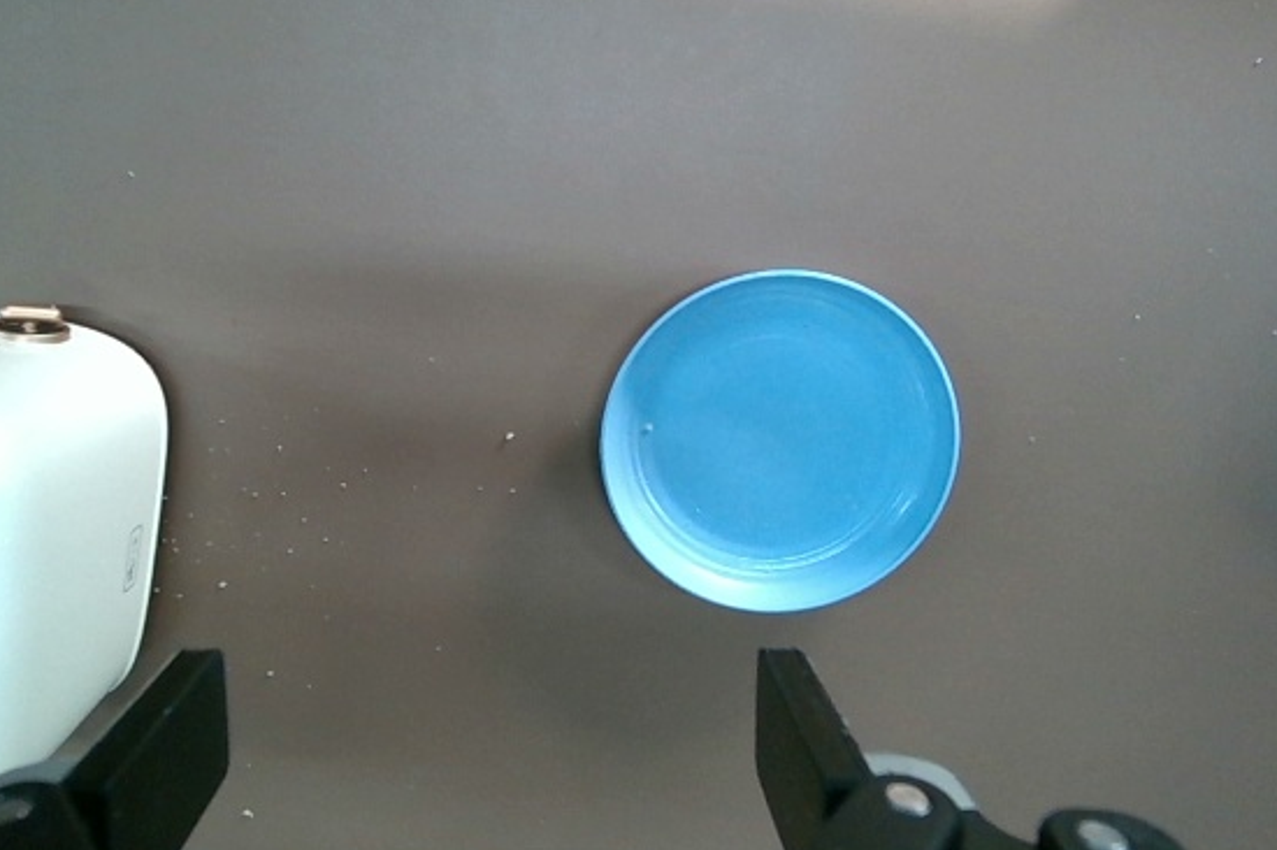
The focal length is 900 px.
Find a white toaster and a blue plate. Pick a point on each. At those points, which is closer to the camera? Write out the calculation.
White toaster: at (1, 553), depth ~ 37.4 cm
Blue plate: at (778, 440), depth ~ 51.7 cm
Comparison: 37.4 < 51.7
Closer to the camera: white toaster
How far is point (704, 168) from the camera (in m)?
0.497
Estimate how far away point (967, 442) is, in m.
0.524
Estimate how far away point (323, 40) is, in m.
0.487
